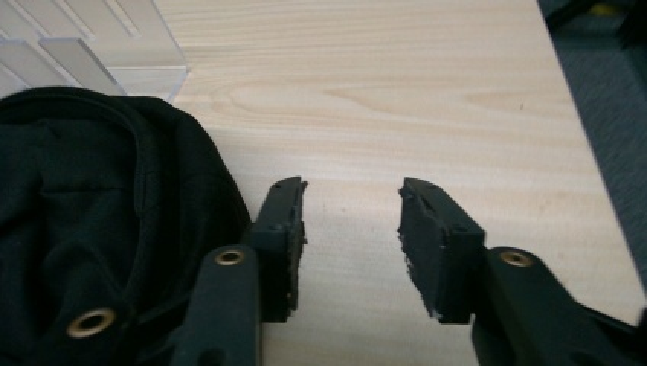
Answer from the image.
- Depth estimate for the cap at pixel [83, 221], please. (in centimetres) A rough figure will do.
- 12 cm
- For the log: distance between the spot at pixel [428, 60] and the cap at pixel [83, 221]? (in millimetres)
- 216 mm
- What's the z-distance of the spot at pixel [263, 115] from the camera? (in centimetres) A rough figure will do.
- 22 cm
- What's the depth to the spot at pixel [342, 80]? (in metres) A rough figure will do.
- 0.23 m
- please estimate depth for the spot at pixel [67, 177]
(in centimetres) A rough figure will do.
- 13 cm
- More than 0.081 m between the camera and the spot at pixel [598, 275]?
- Yes
